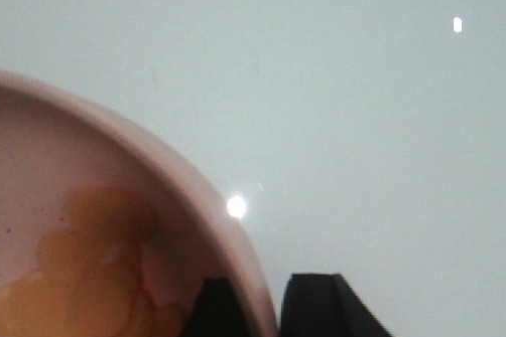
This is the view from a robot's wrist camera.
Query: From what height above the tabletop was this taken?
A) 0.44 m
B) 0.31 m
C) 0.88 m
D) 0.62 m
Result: B
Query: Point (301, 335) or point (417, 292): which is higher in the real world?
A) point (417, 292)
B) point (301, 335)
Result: B
